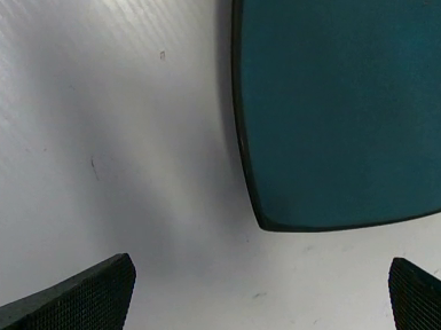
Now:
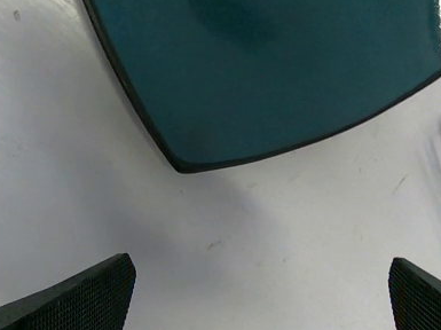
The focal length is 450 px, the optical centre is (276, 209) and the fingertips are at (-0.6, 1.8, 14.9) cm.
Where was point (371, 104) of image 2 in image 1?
[438, 202]
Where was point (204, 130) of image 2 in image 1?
[293, 195]
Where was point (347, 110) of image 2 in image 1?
[416, 202]
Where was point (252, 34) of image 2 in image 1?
[357, 119]
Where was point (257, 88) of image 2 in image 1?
[347, 168]
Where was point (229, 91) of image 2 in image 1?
[323, 165]
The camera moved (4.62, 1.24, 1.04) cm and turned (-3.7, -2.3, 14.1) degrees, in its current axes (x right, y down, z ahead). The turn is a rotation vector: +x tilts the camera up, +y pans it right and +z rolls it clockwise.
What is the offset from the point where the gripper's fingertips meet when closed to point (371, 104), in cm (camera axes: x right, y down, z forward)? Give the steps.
In image 1: (438, 202)
Lens distortion: small
With the camera's turn undone = (438, 202) rotated by (3.7, 2.3, -14.1) degrees = (449, 130)
Shift in x = 449 − 371 = 78 px
Pixels from centre = 449 − 276 = 173 px
Depth = (focal length × move right − pixels from centre × move ahead) / shift = (450 × 4.62 − 173 × 1.04) / 78 = (2079 − 179.92) / 78 = 1899.08 / 78 = 24.3 cm
Right of the camera = (x − centre x) × depth / focal length = (371 − 276) × 24.3 / 450 = 5.1 cm
Down from the camera = (y − centre y) × depth / focal length = (104 − 209) × 24.3 / 450 = -5.7 cm
From the fingertips = (right, down, depth) − fingertips = (5.1, -5.7, 24.3) − (-0.6, 1.8, 14.9) = (5.7, -7.5, 9.4) cm
Is that point where the fingertips would close? no
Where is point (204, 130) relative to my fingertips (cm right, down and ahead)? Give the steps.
In image 1: (293, 195)
Lens distortion: small
With the camera's turn undone = (293, 195) rotated by (3.7, 2.3, -14.1) degrees = (304, 160)
Shift in x = 304 − 204 = 100 px
Pixels from centre = 304 − 276 = 28 px
Depth = (focal length × move right − pixels from centre × move ahead) / shift = (450 × 4.62 − 28 × 1.04) / 100 = (2079 − 29.12) / 100 = 2049.88 / 100 = 20.5 cm
Right of the camera = (x − centre x) × depth / focal length = (204 − 276) × 20.5 / 450 = -3.3 cm
Down from the camera = (y − centre y) × depth / focal length = (130 − 209) × 20.5 / 450 = -3.6 cm
From the fingertips = (right, down, depth) − fingertips = (-3.3, -3.6, 20.5) − (-0.6, 1.8, 14.9) = (-2.7, -5.4, 5.6) cm
Is that point where the fingertips would close? no
